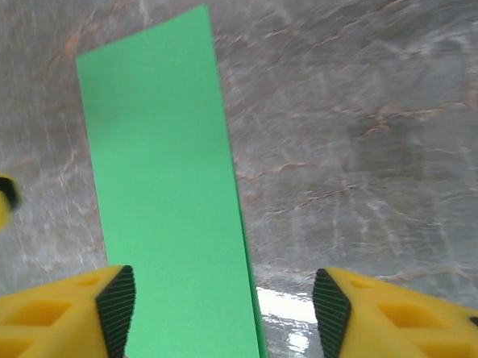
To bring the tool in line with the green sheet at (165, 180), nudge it left.
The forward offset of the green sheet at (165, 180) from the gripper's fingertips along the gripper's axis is 89 millimeters.
